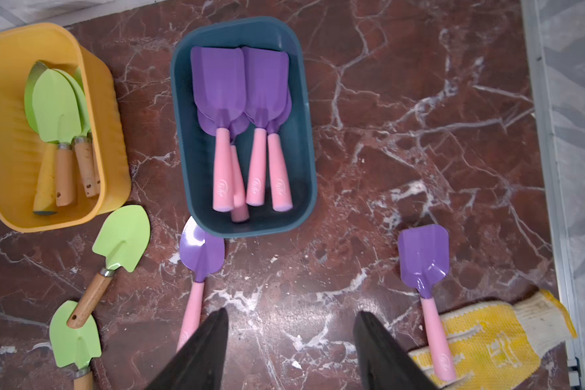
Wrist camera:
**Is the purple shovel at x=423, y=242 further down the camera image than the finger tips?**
No.

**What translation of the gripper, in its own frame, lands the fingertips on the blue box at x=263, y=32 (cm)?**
3.7 left; 13.3 up; 27.7 forward

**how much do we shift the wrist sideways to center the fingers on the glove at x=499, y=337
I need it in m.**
0.302 right

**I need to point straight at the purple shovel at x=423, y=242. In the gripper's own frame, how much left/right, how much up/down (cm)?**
18.8 right; 11.2 down

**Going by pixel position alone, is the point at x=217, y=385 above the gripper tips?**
No.

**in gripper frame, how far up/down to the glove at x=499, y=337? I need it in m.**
0.228 down

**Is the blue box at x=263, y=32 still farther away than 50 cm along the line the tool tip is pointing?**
No.

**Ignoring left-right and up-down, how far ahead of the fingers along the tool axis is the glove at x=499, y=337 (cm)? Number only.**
14.0

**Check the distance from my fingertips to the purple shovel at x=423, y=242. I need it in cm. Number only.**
29.1

